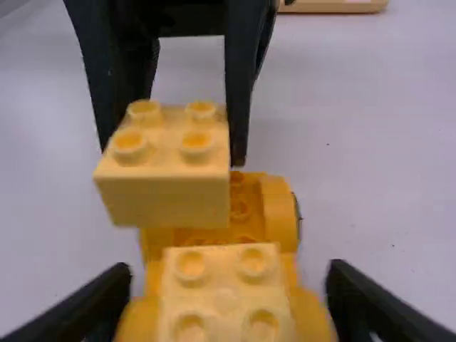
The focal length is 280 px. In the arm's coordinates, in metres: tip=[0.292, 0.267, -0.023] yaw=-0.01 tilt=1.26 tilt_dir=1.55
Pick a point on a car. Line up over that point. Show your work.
Car: at (279, 214)
Where the gripper would land: (230, 276)
Error right in the image: about 0.017 m
Error up in the image: about 0.015 m
Image right, in the arm's axes = (cos(yaw), sin(yaw)) = (cos(-0.01), sin(-0.01)) = (1.000, -0.010)
Image up, in the arm's axes = (-sin(yaw), cos(yaw)) = (0.010, 1.000)
Move = error right * image right + error up * image up = 0.017 * (1.000, -0.010) + 0.015 * (0.010, 1.000) = (0.017, 0.015) m
Target = tip + move = (0.292, 0.267) + (0.017, 0.015) = (0.309, 0.282) m
Distance to move = sqrt(0.017^2 + 0.015^2) = 0.023 m
Lined up before the move (within 0.02 m)? 0.023 >= 0.02, so no
